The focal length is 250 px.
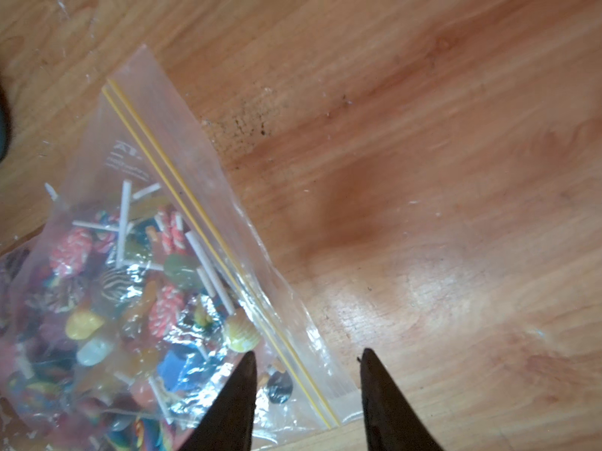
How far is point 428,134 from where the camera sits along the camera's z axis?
0.358ft

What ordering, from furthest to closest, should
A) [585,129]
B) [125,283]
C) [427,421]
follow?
[125,283] > [427,421] > [585,129]

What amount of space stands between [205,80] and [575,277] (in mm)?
192

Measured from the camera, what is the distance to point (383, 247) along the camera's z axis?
12.3 cm

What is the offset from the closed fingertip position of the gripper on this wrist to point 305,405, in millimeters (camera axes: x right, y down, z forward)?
(-1, 49, 54)

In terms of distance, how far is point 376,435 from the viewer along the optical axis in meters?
0.08

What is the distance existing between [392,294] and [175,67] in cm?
15.5

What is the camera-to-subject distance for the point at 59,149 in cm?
15.9

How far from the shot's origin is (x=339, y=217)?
0.412ft

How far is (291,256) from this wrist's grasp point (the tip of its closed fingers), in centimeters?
5.2

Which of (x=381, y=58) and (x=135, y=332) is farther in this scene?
(x=135, y=332)

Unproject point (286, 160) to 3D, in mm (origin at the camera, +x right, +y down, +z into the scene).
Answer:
(-7, -31, 127)

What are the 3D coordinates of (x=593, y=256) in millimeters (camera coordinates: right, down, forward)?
(124, 12, 103)

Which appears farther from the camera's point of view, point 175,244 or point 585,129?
point 175,244

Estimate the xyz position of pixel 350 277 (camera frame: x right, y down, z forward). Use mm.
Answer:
(26, 25, 130)

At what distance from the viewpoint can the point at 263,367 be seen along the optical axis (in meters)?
0.15

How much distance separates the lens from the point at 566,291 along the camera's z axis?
0.11m

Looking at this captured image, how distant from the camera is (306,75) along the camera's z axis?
0.12 meters

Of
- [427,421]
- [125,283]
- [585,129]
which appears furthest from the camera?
[125,283]

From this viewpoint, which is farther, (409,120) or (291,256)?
(291,256)

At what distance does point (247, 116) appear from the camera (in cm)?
12.7

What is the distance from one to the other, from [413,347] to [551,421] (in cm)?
6.9

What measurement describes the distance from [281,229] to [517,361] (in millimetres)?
129

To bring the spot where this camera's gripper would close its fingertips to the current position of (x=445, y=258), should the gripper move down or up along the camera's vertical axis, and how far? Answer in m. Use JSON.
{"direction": "up", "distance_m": 0.034}

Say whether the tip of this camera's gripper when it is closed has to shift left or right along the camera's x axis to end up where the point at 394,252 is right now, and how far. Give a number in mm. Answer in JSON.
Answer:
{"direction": "right", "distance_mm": 42}

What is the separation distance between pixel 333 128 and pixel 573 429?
17.5 centimetres

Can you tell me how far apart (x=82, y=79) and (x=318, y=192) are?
0.15 m
